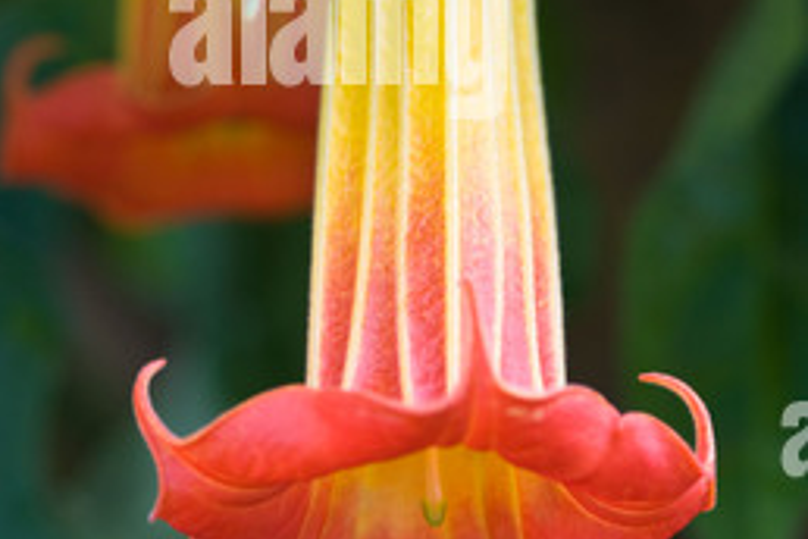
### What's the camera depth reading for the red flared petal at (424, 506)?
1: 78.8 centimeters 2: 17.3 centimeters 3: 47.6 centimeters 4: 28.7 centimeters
3

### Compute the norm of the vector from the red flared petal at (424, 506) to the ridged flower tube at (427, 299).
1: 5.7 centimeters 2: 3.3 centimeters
2

